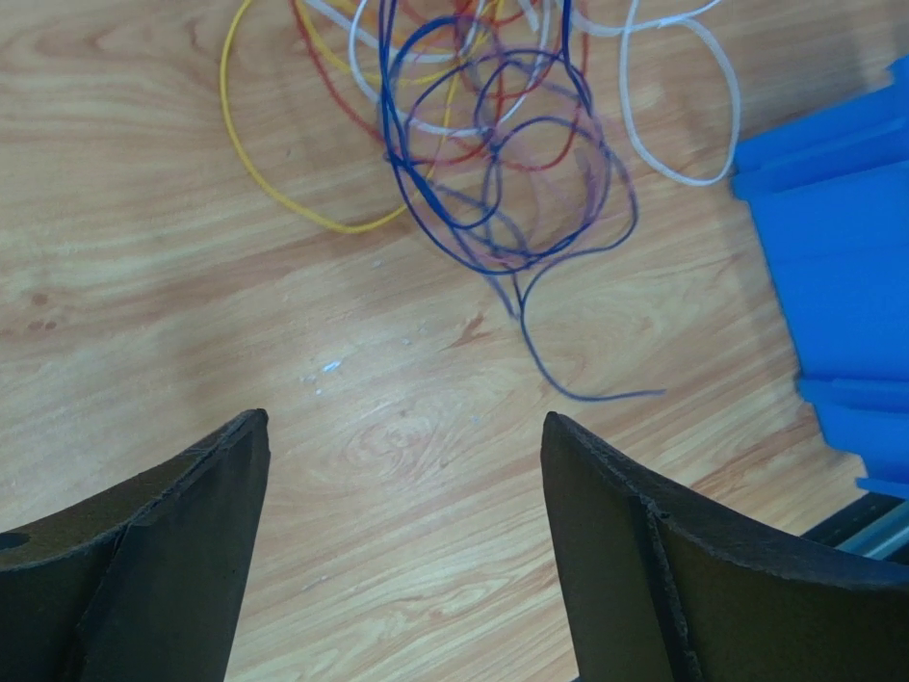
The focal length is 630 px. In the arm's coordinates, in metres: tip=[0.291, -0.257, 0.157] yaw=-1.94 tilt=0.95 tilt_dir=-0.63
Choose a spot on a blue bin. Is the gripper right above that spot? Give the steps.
Blue bin: pixel (875, 186)
Spot straight below the gripper: (297, 401)
Offset right in the picture ≈ 0.266 m
Offset up in the picture ≈ 0.106 m
Picture right, in the arm's axes = (cos(yaw), sin(yaw)) = (cos(-1.94), sin(-1.94)) = (-0.361, -0.933)
Picture up, in the arm's axes = (-sin(yaw), cos(yaw)) = (0.933, -0.361)
Move = offset right × picture right + offset up × picture up = 0.266 × (-0.361, -0.933) + 0.106 × (0.933, -0.361) = (0.003, -0.286) m
Goal = tip + move = (0.291, -0.257) + (0.003, -0.286) = (0.294, -0.543) m
Distance to move = √(0.003² + (-0.286)²) = 0.286 m
Lined up (within 0.02 m)? 0.286 ≥ 0.02, so no
